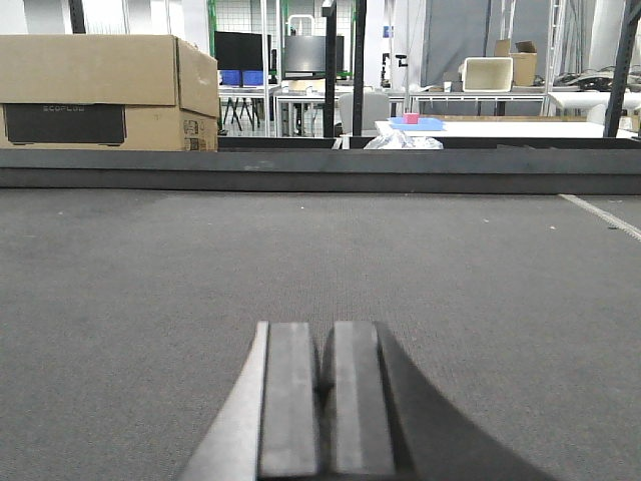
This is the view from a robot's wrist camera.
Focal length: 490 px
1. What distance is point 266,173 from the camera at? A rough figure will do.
Point 266,173 lies at roughly 957 millimeters from the camera.
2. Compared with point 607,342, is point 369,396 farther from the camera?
Nope.
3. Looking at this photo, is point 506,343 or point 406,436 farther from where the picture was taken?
Between point 506,343 and point 406,436, the greater distance from the camera belongs to point 506,343.
